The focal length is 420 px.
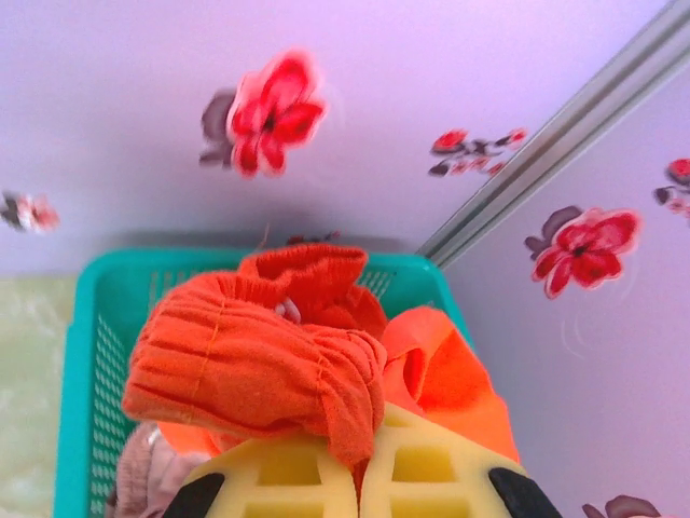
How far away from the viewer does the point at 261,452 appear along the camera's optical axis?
0.228 feet

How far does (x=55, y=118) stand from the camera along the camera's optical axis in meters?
0.265

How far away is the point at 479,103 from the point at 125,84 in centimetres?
27.0

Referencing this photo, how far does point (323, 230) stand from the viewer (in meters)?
0.464

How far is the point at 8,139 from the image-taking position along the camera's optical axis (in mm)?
268

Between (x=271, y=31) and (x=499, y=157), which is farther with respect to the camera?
(x=499, y=157)

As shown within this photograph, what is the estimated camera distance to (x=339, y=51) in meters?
0.279

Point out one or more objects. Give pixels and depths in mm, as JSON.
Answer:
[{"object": "basket", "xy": [81, 357], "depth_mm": 282}]

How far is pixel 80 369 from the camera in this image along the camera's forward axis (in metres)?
0.279

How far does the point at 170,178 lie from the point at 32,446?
0.238 m

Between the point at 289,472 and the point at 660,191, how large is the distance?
0.399 m

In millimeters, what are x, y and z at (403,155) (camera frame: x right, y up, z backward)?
(52, 97, -392)

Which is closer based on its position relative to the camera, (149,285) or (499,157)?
(149,285)

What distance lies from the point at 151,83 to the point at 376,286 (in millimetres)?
304

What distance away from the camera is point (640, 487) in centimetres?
36.0

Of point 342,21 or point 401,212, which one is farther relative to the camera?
point 401,212

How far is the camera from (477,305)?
1.698ft

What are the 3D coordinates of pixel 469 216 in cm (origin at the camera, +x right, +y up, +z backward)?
(14.6, 5.2, -50.4)
